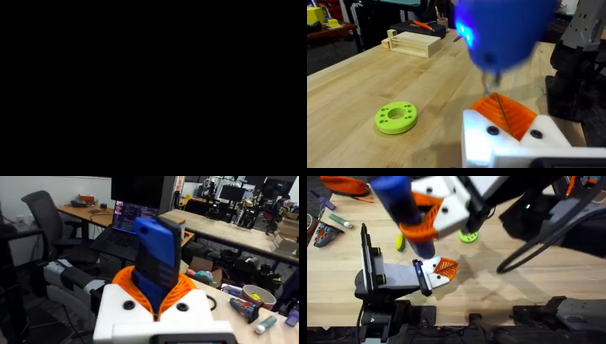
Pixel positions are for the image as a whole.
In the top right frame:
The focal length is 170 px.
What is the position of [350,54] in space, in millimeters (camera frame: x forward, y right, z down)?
(2752, -1683, -501)

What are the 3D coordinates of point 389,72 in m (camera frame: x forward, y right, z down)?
(0.565, -0.218, -0.044)

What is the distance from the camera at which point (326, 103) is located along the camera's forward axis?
42.7 centimetres

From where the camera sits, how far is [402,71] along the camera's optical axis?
57.7 cm

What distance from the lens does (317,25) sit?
123.2cm

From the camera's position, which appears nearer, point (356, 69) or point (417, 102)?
point (417, 102)

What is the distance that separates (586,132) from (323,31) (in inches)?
64.11

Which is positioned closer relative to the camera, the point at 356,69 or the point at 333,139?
the point at 333,139

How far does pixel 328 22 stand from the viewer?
4.577 ft

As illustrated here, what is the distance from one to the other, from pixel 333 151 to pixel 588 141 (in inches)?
19.53

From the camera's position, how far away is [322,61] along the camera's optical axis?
254.7 centimetres

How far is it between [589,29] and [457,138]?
1.128 feet

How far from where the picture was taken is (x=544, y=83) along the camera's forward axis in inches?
21.07

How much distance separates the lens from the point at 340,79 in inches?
20.47

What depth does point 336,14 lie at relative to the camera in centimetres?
306.4

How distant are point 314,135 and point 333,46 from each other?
3.416 meters

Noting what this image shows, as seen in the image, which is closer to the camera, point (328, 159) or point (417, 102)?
point (328, 159)
